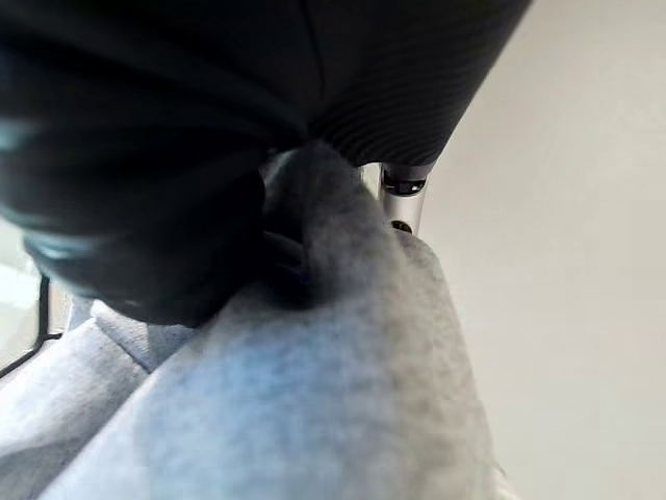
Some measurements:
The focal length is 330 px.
The range offset of the spot at pixel (619, 413) beyond the spot at pixel (323, 280) is 0.356 meters.
From the lens, the spot at pixel (349, 47) is about 0.065 meters away.
Seen from the camera, the spot at pixel (305, 134) lies at a depth of 0.080 meters.
The spot at pixel (619, 413) and the spot at pixel (349, 47) sit about 0.592 meters from each other.
